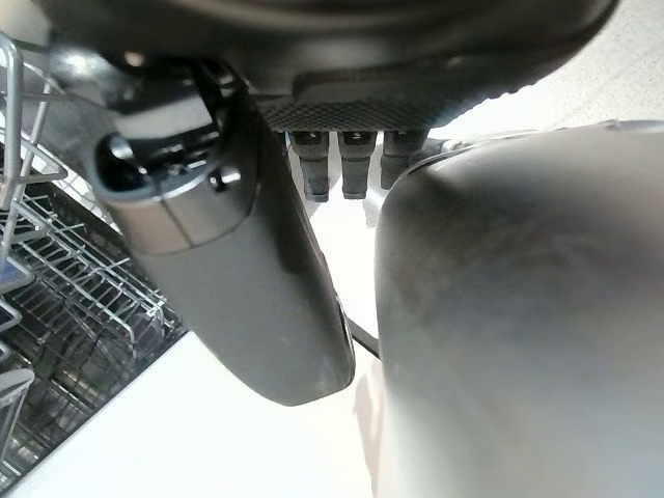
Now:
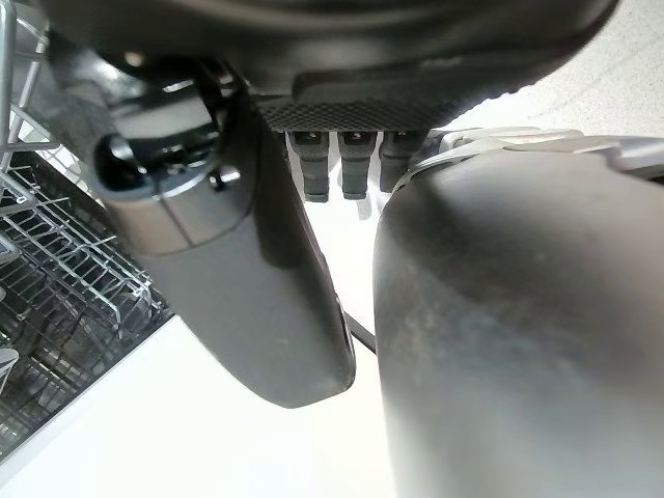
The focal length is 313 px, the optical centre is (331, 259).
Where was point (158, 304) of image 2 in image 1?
[171, 323]
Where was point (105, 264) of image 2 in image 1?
[120, 285]
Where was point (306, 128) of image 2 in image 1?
on the gripper
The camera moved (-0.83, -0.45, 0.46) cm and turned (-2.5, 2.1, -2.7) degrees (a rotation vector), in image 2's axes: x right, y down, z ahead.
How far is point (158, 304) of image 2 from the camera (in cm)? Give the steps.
Match in image 1: (171, 323)
Lens distortion: small
With the camera's turn undone = (171, 323) rotated by (2.5, -2.1, 2.7) degrees = (155, 302)
Parallax in x = 155 - 158 = -3 px, too small to triangulate
Depth by eye ~ 55.8 cm
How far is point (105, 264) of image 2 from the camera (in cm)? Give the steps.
Match in image 1: (120, 285)
Lens distortion: small
With the camera's turn undone = (120, 285) rotated by (2.5, -2.1, 2.7) degrees = (103, 261)
Parallax in y = 261 - 264 = -3 px, too small to triangulate
Depth by eye ~ 54.4 cm
